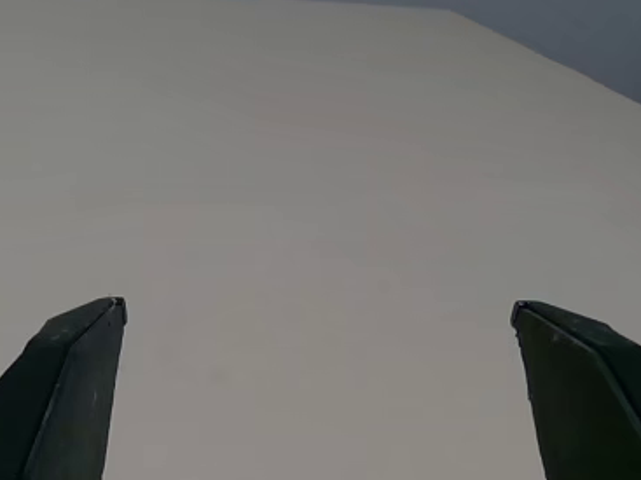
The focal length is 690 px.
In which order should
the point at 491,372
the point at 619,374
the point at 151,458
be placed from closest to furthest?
1. the point at 619,374
2. the point at 151,458
3. the point at 491,372

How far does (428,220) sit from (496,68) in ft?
1.59

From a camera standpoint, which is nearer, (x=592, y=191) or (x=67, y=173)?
(x=67, y=173)

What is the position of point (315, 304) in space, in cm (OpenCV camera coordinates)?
(-0.3, 3.5, 36.9)

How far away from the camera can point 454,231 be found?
47.9 centimetres

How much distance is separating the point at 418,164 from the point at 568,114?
30.2 centimetres

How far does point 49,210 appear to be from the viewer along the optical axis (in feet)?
1.29

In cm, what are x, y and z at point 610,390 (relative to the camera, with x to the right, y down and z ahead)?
(3.7, 1.9, 9.1)

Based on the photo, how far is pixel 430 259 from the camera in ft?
1.44

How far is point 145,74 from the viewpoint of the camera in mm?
631

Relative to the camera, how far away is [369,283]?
399mm

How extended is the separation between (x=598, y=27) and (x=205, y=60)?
4.604ft

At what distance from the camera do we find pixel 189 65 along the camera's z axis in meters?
0.68

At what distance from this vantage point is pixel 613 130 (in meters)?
0.77

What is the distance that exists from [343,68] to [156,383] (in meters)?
0.54

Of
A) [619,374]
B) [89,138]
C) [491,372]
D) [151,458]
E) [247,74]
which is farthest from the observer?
[247,74]

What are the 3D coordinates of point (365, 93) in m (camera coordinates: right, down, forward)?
(0.045, -0.147, 0.707)

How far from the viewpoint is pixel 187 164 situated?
1.589ft

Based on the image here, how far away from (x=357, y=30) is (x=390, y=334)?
66.3 centimetres

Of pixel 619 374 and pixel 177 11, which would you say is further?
pixel 177 11

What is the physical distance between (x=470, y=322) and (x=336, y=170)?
18.4cm

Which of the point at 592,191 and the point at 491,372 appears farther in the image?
the point at 592,191

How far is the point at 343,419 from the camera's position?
0.30 meters
